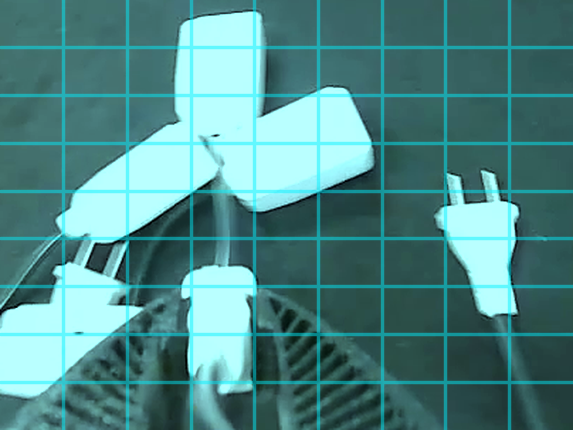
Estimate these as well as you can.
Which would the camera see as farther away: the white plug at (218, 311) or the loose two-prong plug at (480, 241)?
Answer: The loose two-prong plug.
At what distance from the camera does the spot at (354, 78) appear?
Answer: 25.7 centimeters.
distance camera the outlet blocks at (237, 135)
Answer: 22.7 centimeters.
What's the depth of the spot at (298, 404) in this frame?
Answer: 9.7 centimeters.
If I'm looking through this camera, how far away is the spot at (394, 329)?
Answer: 22.0 centimeters.
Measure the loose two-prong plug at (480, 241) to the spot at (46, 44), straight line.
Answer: 19.9 centimeters.
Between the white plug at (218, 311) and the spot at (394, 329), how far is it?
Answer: 11.0 centimeters.
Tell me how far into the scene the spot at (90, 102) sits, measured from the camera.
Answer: 26.6 centimeters.
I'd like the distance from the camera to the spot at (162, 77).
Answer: 26.7 centimeters.
